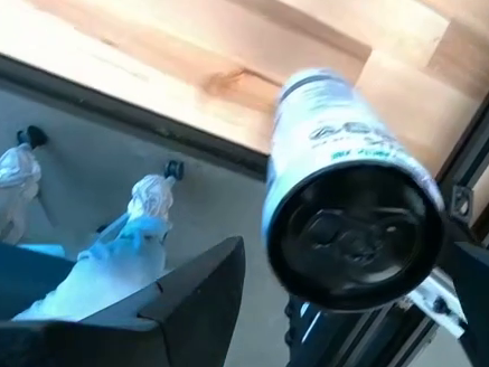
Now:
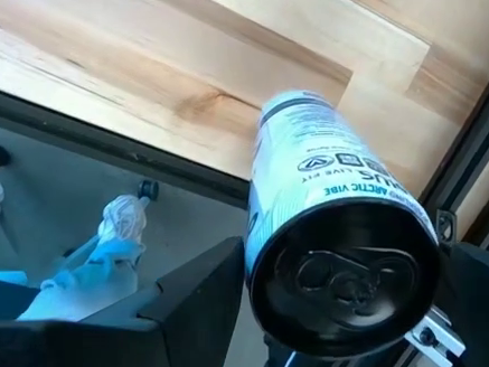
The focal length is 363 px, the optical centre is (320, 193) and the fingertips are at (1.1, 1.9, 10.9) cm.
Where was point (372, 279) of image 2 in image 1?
[378, 236]
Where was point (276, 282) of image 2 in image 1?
[290, 239]
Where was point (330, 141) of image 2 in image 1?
[341, 112]
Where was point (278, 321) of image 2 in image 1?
[294, 275]
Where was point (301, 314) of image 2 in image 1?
[314, 270]
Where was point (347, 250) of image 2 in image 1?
[354, 210]
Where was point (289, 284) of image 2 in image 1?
[302, 241]
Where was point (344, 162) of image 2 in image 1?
[351, 130]
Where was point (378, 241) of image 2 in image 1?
[383, 201]
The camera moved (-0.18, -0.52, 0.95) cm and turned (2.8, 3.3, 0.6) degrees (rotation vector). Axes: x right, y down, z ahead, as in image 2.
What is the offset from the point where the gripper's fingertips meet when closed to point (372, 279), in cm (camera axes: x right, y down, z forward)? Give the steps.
Same point in image 1: (378, 236)
Lens distortion: small
With the camera's turn undone = (378, 236) rotated by (-2.8, -3.3, -0.6) degrees = (358, 253)
Shift in y = 253 - 279 = -26 px
Pixels from centre = 253 - 193 = 60 px
Depth = (focal length * move down - pixels from centre * move ahead) / shift = (363 * (-0.52) - 60 * 0.95) / (-26) = (-188.76 - 57) / (-26) = -245.76 / (-26) = 9.5 cm
Right of the camera = (x - centre x) * depth / focal length = (372 - 320) * 9.5 / 363 = 1.4 cm
Down from the camera = (y - centre y) * depth / focal length = (279 - 193) * 9.5 / 363 = 2.3 cm
Offset = (right, down, depth) - fingertips = (1.4, 2.3, 9.5) - (1.1, 1.9, 10.9) = (0.3, 0.4, -1.4) cm
Between the fingers? yes
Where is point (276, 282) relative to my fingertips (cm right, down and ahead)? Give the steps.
Same point in image 1: (290, 239)
Lens distortion: small
With the camera's turn undone = (290, 239) rotated by (-2.8, -3.3, -0.6) degrees = (269, 258)
Shift in y = 258 - 282 = -24 px
Pixels from centre = 258 - 193 = 65 px
Depth = (focal length * move down - pixels from centre * move ahead) / shift = (363 * (-0.52) - 65 * 0.95) / (-24) = (-188.76 - 61.75) / (-24) = -250.51 / (-24) = 10.4 cm
Right of the camera = (x - centre x) * depth / focal length = (276 - 320) * 10.4 / 363 = -1.3 cm
Down from the camera = (y - centre y) * depth / focal length = (282 - 193) * 10.4 / 363 = 2.5 cm
Offset = (right, down, depth) - fingertips = (-1.3, 2.5, 10.4) - (1.1, 1.9, 10.9) = (-2.4, 0.6, -0.5) cm
Between the fingers? maybe
